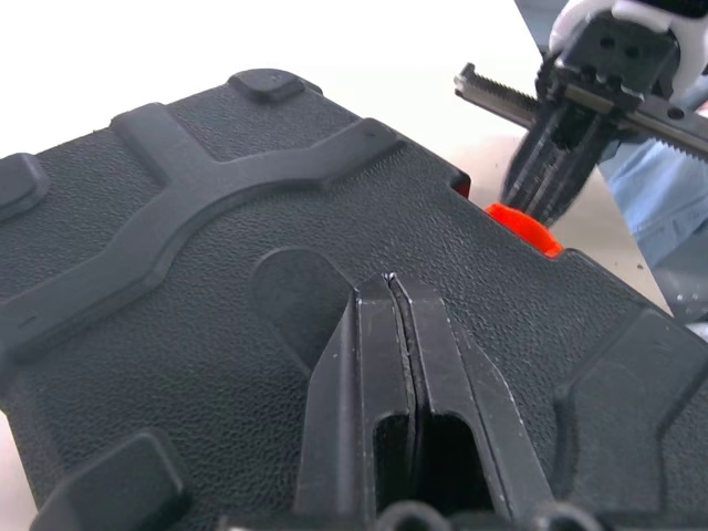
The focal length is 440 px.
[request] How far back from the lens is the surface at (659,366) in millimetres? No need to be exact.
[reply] 97 mm
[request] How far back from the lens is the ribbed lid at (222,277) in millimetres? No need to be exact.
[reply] 104 mm
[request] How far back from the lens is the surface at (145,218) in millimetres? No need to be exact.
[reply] 114 mm
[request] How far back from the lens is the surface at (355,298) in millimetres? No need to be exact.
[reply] 86 mm
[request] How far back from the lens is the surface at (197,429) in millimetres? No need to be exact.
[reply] 85 mm
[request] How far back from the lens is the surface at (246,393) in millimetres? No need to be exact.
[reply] 88 mm
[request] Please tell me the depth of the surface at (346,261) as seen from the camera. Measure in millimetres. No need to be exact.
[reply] 110 mm
